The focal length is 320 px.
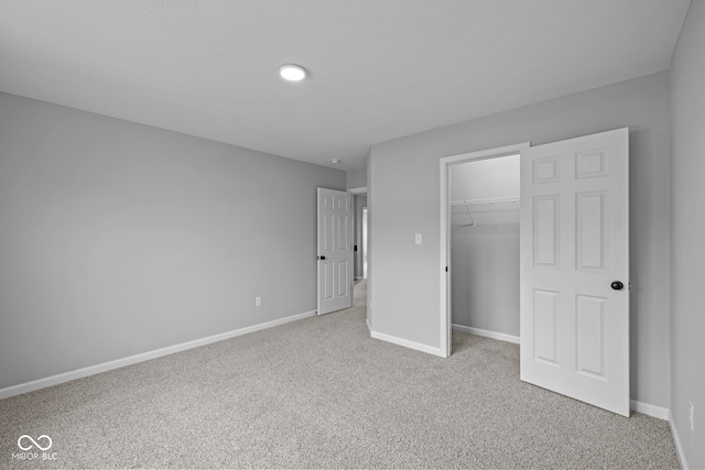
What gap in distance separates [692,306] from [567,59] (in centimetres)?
159

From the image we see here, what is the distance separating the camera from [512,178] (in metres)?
3.95

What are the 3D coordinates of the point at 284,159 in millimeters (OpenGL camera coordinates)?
(-978, 1097, -4688)

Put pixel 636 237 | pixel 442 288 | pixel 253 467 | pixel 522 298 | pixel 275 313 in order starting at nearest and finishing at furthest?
pixel 253 467, pixel 636 237, pixel 522 298, pixel 442 288, pixel 275 313

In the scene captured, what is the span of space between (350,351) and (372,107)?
2.49 metres

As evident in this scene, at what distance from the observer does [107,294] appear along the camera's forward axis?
121 inches

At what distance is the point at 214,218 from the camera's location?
3.90 m

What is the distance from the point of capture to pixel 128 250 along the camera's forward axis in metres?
3.21

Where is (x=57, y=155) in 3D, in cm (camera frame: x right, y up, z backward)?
(-253, 68, -279)

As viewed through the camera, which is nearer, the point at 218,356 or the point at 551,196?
the point at 551,196

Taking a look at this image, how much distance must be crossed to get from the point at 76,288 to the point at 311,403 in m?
2.32

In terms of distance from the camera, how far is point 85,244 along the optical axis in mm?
2941

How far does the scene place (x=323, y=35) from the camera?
6.02ft

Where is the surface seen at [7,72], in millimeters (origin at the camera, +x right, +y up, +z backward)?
(-2374, 1121, -2232)

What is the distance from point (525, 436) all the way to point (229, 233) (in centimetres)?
355

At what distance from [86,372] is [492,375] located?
3646mm

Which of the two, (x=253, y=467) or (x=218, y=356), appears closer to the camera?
(x=253, y=467)

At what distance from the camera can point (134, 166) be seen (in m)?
3.25

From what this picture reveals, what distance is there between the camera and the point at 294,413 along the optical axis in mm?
2299

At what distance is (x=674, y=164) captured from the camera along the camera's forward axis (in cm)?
201

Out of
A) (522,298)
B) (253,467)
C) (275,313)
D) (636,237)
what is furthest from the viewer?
(275,313)

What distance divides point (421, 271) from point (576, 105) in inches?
79.5
